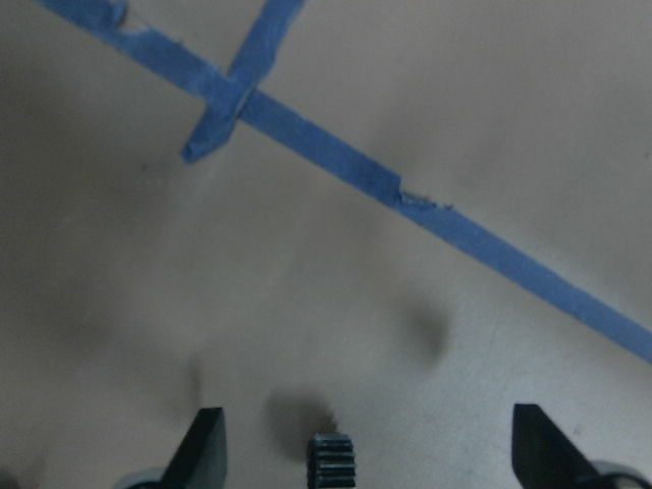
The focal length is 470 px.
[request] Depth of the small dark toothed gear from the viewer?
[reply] ~150mm
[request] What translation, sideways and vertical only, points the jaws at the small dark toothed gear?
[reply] left: 11mm, down: 9mm
